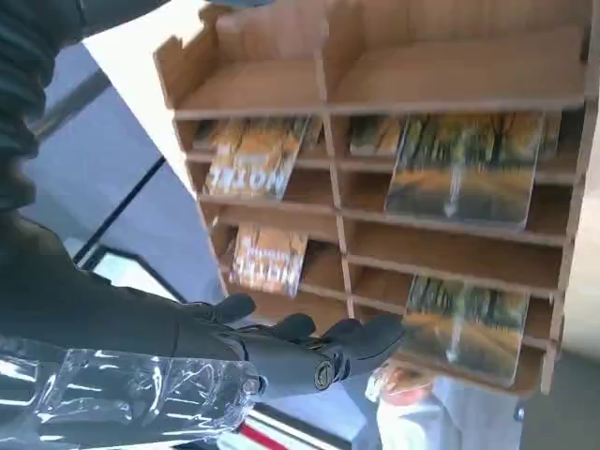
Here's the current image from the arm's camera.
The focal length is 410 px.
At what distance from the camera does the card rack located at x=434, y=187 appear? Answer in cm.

15.7cm.

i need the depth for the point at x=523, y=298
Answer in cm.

17.7cm.

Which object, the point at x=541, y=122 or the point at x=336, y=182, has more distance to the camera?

The point at x=336, y=182.

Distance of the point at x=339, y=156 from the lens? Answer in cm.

18.5cm.

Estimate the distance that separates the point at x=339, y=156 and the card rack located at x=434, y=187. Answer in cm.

4.7cm.

